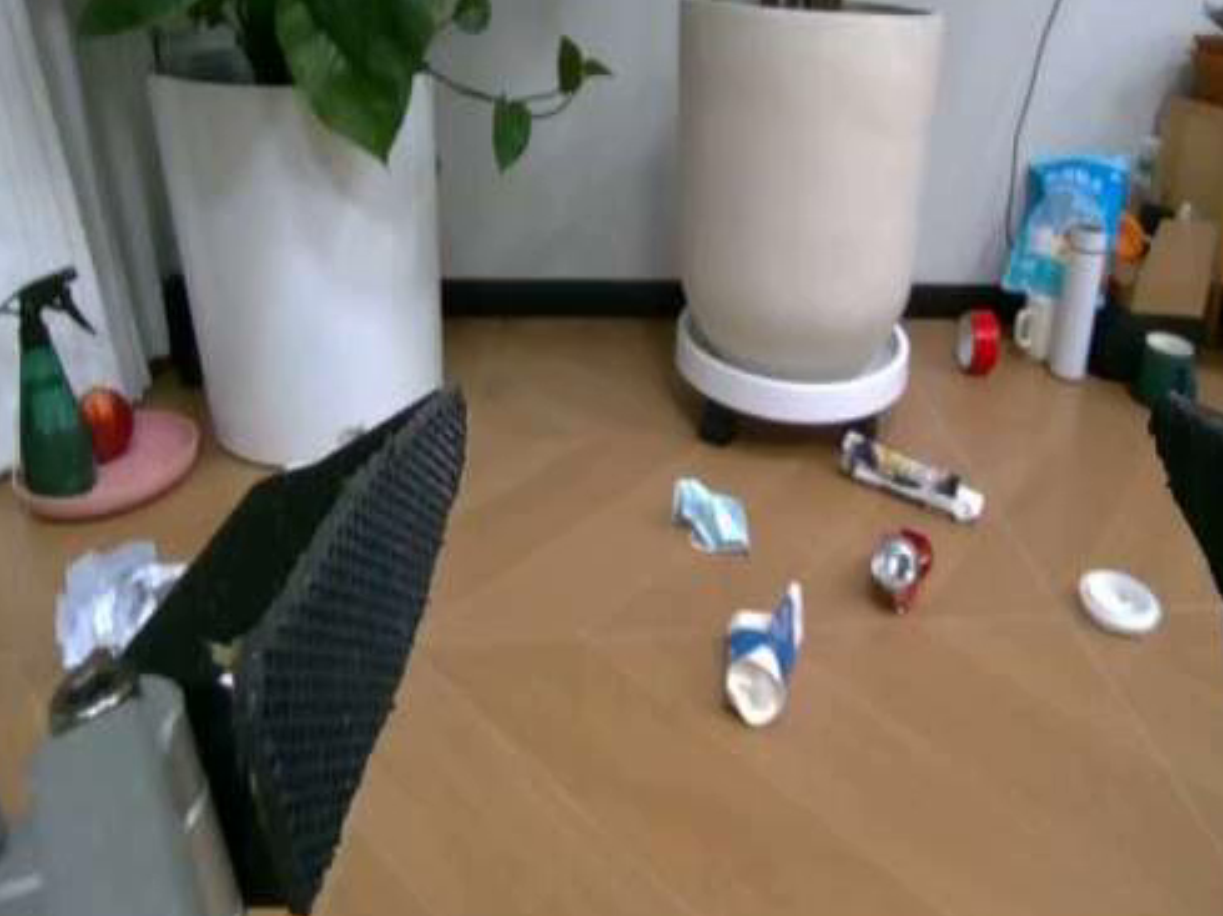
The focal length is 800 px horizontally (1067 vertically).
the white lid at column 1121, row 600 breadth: 10.0 cm
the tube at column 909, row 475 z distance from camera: 116.5 cm
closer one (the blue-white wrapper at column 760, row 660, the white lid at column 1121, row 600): the blue-white wrapper
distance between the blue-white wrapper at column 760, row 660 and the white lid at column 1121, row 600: 49.4 cm
